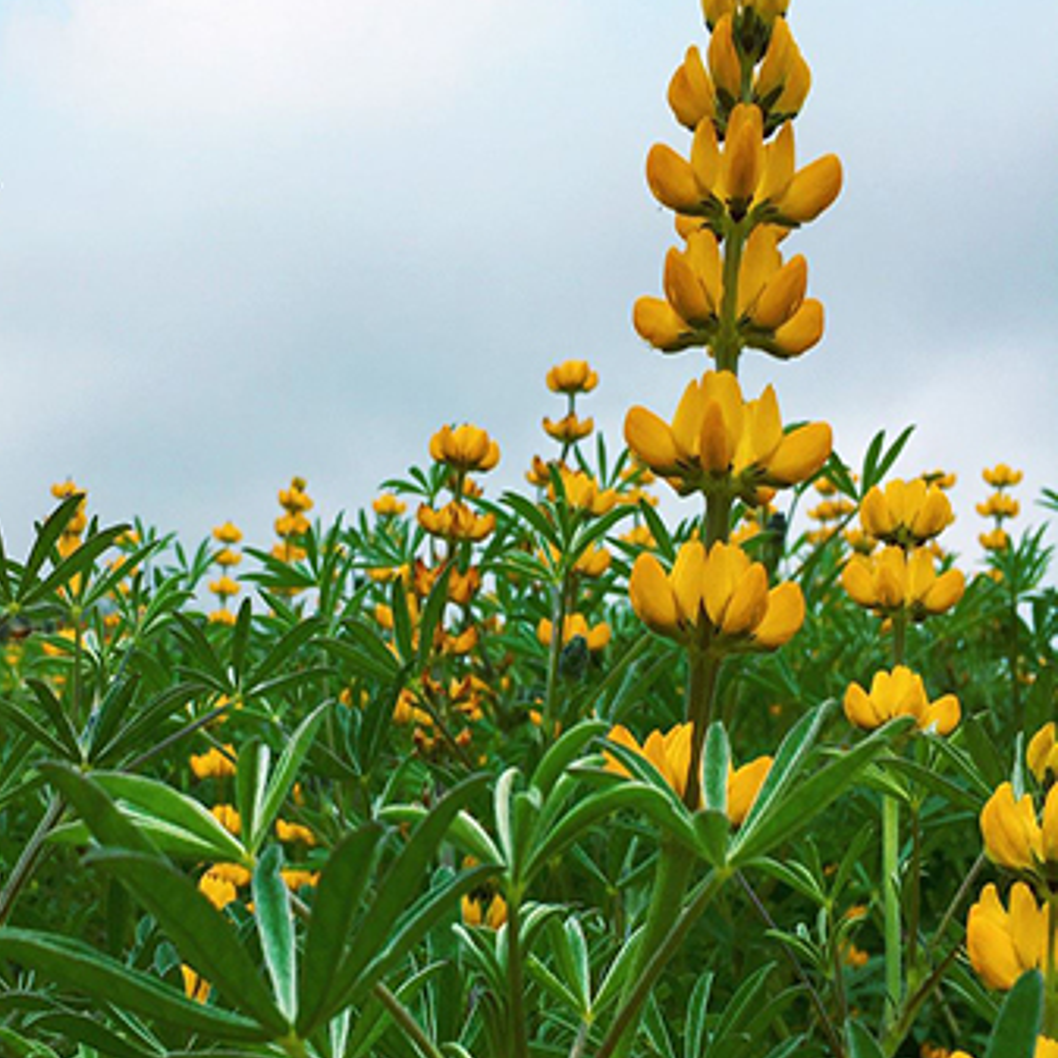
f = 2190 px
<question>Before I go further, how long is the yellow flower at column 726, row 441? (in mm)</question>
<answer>39</answer>
